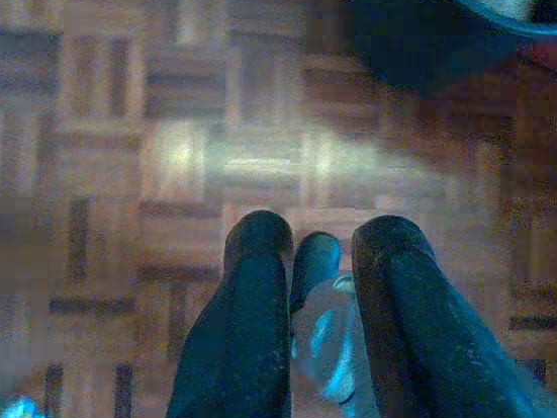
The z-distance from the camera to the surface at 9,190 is 582 mm.
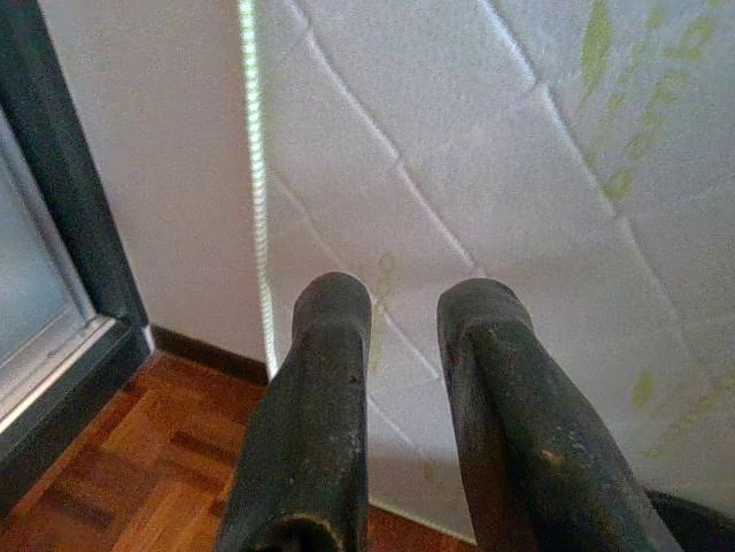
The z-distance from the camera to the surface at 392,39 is 265 mm.
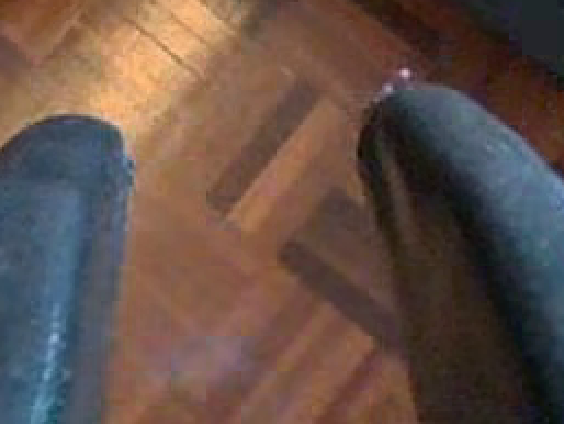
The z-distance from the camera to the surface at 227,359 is 723 mm.
